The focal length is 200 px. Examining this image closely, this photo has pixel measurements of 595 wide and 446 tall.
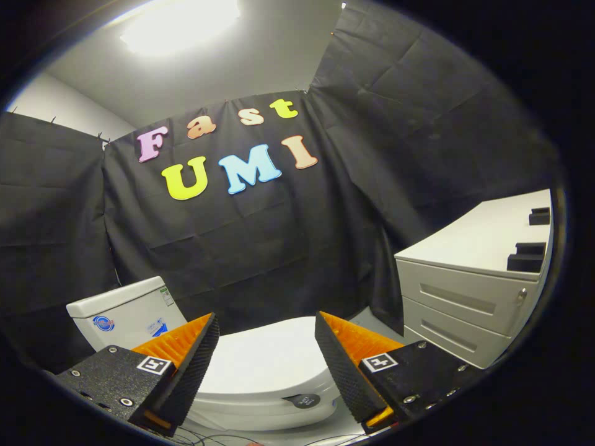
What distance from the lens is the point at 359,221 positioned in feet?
3.903

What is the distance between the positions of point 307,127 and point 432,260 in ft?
4.454

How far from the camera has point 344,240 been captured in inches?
47.83

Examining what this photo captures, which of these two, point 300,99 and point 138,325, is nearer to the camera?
point 138,325

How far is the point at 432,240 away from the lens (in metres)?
0.414

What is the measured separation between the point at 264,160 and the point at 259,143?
0.497 ft

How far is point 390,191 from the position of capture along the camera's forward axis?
100.2cm

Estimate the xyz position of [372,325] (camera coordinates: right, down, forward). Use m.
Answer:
(0.421, 0.611, 0.899)

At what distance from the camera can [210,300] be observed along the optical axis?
38.09 inches

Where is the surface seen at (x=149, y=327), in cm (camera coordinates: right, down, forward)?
(-36.5, 30.7, 34.5)

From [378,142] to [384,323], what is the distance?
43.49 inches

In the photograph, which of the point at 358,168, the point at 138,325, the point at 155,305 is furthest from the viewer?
the point at 358,168

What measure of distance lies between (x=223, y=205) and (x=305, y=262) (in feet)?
1.975

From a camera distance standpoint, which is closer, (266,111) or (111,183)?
(111,183)

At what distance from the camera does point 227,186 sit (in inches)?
44.54

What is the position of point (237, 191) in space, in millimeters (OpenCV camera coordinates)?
(-346, -213, 1139)

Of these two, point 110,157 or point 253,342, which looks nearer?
point 253,342

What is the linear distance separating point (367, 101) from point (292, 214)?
904 millimetres

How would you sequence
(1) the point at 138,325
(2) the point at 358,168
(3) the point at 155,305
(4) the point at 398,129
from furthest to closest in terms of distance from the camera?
(2) the point at 358,168
(4) the point at 398,129
(3) the point at 155,305
(1) the point at 138,325

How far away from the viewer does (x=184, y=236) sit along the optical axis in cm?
101.1

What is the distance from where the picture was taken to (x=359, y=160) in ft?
3.669

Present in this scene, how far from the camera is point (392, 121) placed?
0.844 meters

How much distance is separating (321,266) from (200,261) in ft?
2.267
